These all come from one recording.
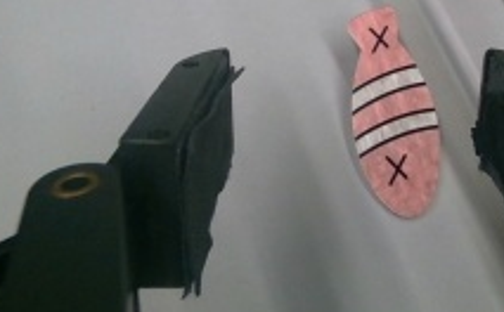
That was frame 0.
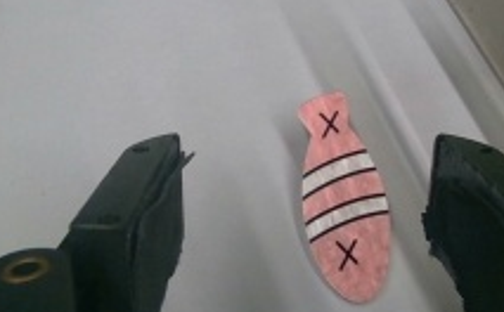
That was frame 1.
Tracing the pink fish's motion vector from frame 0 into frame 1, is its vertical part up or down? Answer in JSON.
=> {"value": "down"}
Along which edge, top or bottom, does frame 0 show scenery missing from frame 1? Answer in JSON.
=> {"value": "bottom"}
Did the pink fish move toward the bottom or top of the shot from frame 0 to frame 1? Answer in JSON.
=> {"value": "bottom"}
